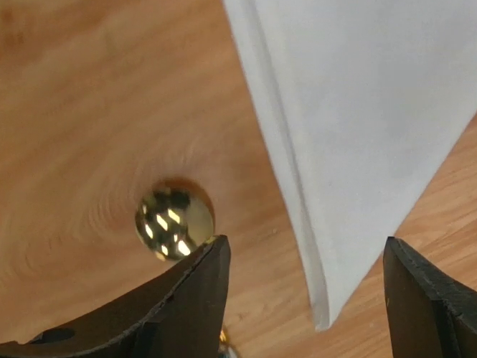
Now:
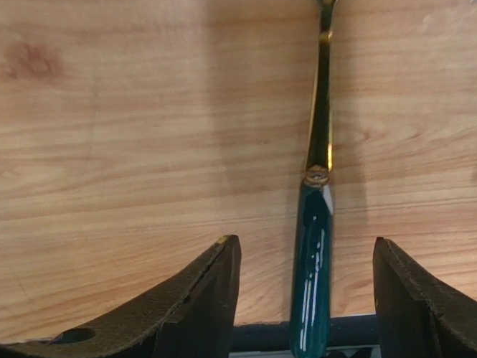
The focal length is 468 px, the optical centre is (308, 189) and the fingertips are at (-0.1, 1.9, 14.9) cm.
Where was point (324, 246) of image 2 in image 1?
out of view
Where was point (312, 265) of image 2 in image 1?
out of view
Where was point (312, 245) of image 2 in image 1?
out of view
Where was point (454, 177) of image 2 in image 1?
[297, 321]
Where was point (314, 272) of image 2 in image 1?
out of view
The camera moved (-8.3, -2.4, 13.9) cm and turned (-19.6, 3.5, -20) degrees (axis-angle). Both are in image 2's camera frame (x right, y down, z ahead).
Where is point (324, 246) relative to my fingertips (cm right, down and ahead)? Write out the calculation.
Same point in image 1: out of view, so can't triangulate
Depth ≈ 15.4 cm
Right of the camera = (x - centre x) * depth / focal length = (324 - 308) * 15.4 / 468 = 0.5 cm
Down from the camera = (y - centre y) * depth / focal length = (246 - 189) * 15.4 / 468 = 1.9 cm
From the fingertips = (right, down, depth) - fingertips = (0.5, 1.9, 15.4) - (-0.1, 1.9, 14.9) = (0.6, 0.0, 0.5) cm
Would the fingertips close on that exact spot? yes
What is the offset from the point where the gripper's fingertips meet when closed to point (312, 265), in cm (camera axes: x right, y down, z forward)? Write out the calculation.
Same point in image 1: out of view, so can't triangulate
Depth ≈ 15.6 cm
Right of the camera = (x - centre x) * depth / focal length = (312 - 308) * 15.6 / 468 = 0.1 cm
Down from the camera = (y - centre y) * depth / focal length = (265 - 189) * 15.6 / 468 = 2.5 cm
From the fingertips = (right, down, depth) - fingertips = (0.1, 2.5, 15.6) - (-0.1, 1.9, 14.9) = (0.2, 0.6, 0.7) cm
Would the fingertips close on that exact spot? yes
